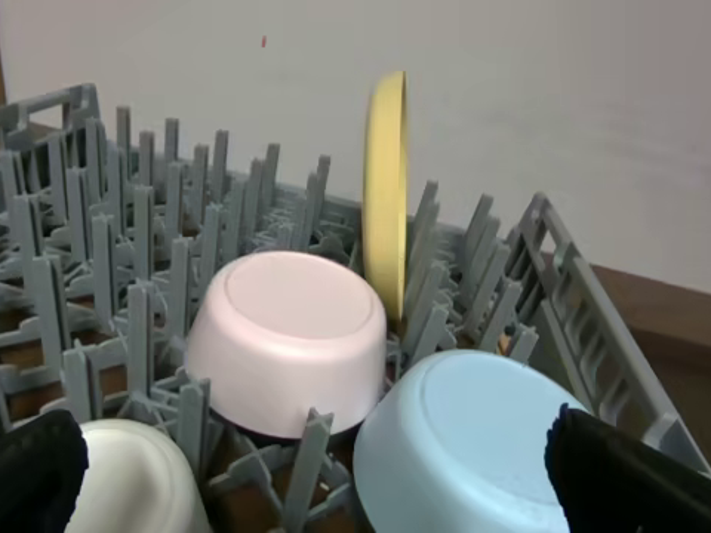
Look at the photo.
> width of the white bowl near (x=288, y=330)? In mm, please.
approx. 103 millimetres
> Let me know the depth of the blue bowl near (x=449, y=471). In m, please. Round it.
approx. 0.18 metres
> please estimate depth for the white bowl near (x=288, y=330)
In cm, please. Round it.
approx. 23 centimetres
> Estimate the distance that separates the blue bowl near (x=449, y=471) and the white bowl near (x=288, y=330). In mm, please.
approx. 95 millimetres
